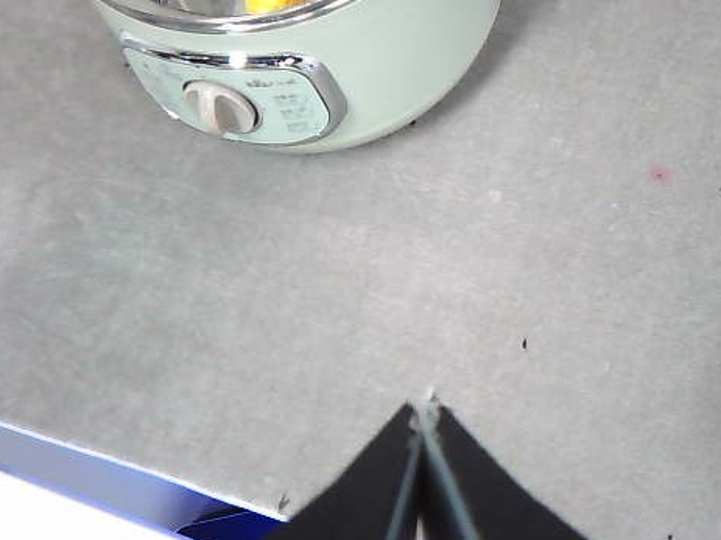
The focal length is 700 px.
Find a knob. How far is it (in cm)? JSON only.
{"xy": [225, 111], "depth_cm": 37.6}
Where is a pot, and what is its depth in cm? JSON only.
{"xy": [326, 72], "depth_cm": 36.4}
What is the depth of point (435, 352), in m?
0.41
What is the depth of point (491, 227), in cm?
43.0
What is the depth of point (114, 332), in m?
0.44
